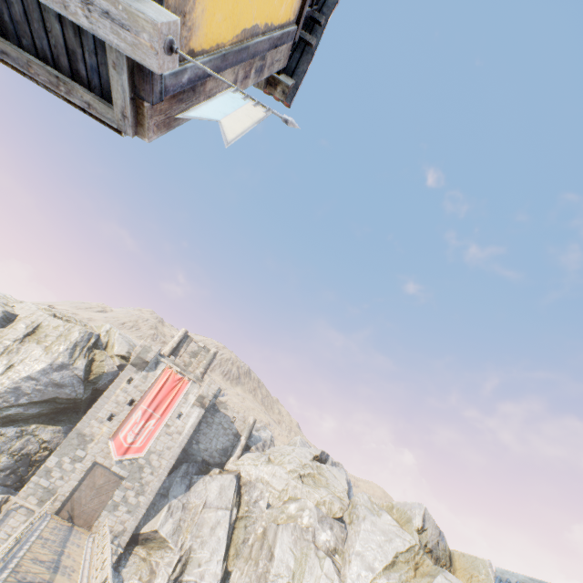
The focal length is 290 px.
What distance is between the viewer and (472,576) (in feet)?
80.6

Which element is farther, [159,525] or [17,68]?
[159,525]

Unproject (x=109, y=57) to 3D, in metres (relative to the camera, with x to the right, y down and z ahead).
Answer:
(-1.25, -1.60, 2.00)

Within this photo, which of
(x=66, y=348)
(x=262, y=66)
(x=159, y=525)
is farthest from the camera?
(x=66, y=348)

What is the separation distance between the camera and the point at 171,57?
179 cm

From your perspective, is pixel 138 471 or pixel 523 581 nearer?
pixel 523 581

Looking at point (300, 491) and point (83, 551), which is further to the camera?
point (300, 491)

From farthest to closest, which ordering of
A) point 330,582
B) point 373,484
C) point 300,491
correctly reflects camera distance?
1. point 373,484
2. point 300,491
3. point 330,582

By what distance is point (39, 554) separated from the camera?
48.8 feet

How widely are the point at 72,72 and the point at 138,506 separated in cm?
3249

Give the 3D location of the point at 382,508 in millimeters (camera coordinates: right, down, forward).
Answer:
(8590, 20589, 27625)

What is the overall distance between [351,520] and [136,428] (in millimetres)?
21473

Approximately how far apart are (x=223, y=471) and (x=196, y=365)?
41.0 ft

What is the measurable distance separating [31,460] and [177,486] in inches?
482

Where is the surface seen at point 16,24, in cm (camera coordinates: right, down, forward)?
(-202, -196, 214)

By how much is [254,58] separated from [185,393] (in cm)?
3214

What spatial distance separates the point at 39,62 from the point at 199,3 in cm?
133

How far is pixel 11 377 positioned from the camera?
24203 mm

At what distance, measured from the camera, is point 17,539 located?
14.4 metres

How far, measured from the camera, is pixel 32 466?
78.7ft

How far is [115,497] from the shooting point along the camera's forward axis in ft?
80.5

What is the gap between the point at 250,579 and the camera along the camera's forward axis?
907 inches

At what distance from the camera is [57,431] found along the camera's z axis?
83.9 ft
